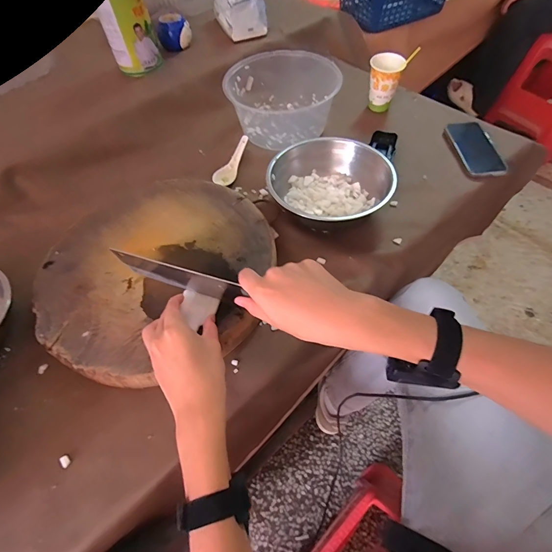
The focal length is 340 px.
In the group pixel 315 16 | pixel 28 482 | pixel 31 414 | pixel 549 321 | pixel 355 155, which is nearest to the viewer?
pixel 28 482

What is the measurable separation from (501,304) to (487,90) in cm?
108.4

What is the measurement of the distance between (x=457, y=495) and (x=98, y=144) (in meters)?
0.804

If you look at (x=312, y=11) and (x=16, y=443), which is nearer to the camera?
(x=16, y=443)

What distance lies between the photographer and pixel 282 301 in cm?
33.8

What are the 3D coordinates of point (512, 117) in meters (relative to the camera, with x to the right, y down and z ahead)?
(1.169, -0.783, 1.659)

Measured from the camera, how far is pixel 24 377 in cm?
46.2

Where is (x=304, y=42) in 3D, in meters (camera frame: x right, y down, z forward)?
(0.069, -0.568, 0.818)

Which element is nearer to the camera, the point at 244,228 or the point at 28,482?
the point at 28,482

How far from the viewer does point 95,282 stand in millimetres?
496

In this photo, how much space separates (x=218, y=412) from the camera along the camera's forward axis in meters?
0.341

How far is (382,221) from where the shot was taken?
0.577 meters

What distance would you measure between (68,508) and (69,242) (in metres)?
0.369

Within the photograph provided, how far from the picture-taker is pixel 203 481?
302 millimetres

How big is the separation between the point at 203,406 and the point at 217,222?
0.311 meters

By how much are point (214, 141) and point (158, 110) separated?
12.9 cm

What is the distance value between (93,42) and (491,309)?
1473 millimetres

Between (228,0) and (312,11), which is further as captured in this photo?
(312,11)

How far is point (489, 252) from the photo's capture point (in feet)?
4.498

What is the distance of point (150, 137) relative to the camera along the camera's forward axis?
0.691m

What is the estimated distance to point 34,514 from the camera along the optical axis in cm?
37.2

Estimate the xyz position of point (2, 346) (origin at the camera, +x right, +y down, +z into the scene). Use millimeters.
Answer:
(-401, 103, 494)

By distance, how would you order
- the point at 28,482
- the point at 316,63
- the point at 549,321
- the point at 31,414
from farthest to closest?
the point at 549,321 → the point at 316,63 → the point at 31,414 → the point at 28,482
